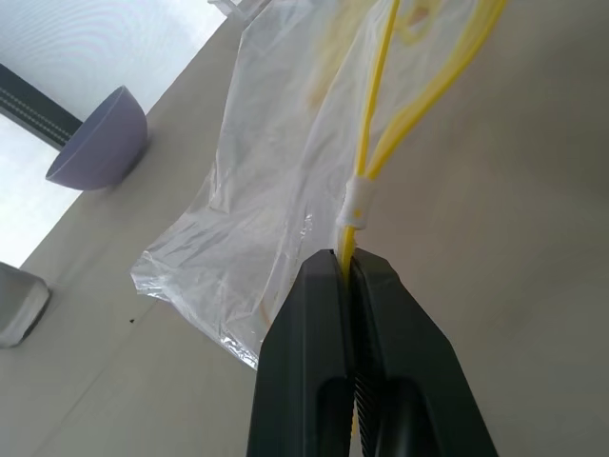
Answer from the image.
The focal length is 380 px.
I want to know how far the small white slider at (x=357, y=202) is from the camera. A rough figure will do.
Roughly 9 cm.
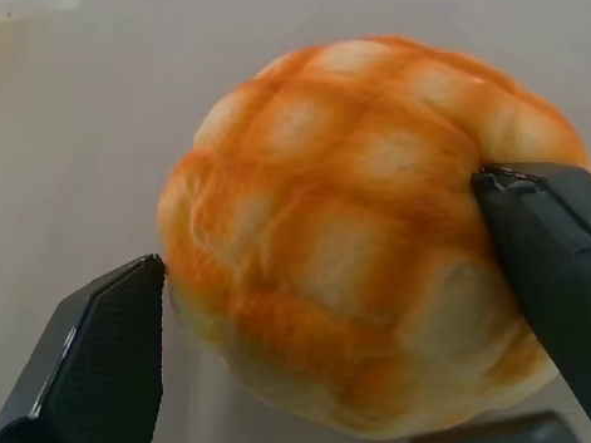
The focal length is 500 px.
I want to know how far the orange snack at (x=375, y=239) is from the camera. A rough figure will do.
Roughly 8 cm.
